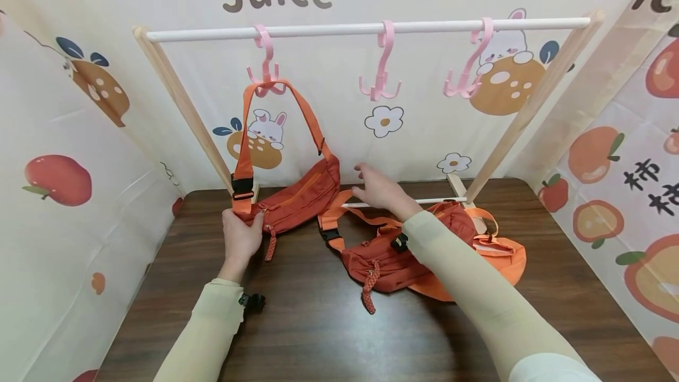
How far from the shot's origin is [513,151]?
65.7 cm

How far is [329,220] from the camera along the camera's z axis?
60.0 cm

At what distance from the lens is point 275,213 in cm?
60.0

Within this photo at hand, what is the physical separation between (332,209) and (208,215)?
33.5 centimetres

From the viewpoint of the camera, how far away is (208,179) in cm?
65.8

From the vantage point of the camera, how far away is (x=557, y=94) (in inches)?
20.02

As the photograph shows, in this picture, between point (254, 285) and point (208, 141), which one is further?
point (254, 285)

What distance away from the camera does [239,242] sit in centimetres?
47.5

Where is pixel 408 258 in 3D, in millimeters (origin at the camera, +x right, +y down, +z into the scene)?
(140, 151, 502)

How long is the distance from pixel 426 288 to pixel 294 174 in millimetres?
457

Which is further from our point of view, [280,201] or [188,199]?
[188,199]

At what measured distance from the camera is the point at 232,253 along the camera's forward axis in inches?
18.22

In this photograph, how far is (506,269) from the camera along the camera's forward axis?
0.54 m

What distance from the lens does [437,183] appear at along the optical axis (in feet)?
2.48

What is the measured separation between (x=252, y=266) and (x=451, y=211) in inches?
18.79

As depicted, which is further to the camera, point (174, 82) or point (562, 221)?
point (562, 221)

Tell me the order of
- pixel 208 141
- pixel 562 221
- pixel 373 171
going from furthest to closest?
pixel 562 221, pixel 373 171, pixel 208 141

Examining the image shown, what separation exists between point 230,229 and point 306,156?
264 millimetres

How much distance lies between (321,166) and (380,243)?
23.9 cm

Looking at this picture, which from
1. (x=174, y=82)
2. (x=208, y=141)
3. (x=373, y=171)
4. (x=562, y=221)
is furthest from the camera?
(x=562, y=221)

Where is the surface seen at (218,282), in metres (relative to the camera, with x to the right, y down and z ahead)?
(-0.208, 0.175, 0.425)

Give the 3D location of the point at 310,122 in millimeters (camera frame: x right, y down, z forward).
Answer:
(-54, -145, 469)

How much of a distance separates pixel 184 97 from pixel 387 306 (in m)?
0.56
